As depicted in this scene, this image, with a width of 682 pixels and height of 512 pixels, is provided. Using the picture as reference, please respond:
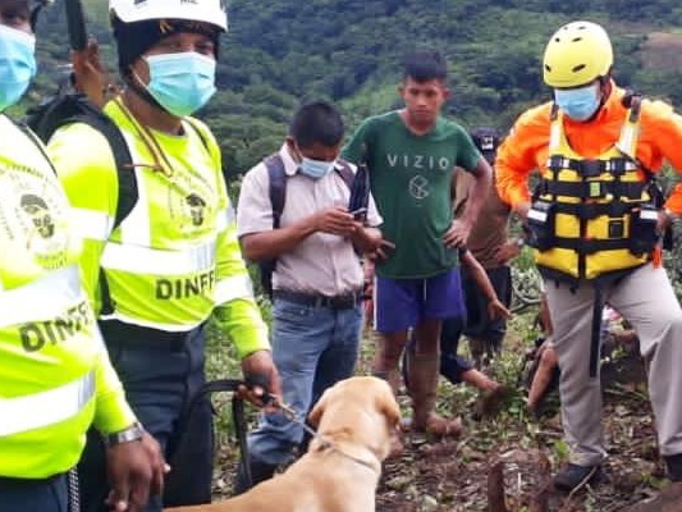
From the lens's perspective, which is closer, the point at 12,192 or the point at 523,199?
the point at 12,192

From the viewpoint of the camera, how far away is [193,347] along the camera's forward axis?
10.2 feet

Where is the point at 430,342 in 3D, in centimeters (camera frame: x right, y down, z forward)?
(51, 50, 585)

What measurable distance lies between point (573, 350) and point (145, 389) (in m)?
2.42

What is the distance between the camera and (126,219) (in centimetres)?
284

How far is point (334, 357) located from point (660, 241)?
162 centimetres

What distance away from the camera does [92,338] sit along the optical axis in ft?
7.67

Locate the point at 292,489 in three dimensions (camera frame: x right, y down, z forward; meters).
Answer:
(-0.16, 0.76, 3.31)

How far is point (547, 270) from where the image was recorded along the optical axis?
474 centimetres

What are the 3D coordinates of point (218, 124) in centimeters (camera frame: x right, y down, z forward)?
(-494, -527, 4094)

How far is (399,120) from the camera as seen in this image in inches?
221

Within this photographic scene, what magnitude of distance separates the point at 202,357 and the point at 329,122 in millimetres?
1988

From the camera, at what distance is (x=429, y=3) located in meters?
59.4

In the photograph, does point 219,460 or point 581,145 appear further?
point 219,460

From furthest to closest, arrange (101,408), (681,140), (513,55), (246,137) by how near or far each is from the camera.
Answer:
(513,55) > (246,137) > (681,140) > (101,408)

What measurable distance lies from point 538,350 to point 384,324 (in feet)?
3.84

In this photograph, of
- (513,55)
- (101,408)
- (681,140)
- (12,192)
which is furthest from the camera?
(513,55)

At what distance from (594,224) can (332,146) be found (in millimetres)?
1260

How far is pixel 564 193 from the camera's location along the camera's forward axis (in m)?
4.55

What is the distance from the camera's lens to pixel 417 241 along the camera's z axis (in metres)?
5.55

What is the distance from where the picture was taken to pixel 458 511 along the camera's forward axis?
492cm

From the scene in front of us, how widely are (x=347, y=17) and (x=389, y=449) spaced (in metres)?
58.1

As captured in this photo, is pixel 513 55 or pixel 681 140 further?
pixel 513 55
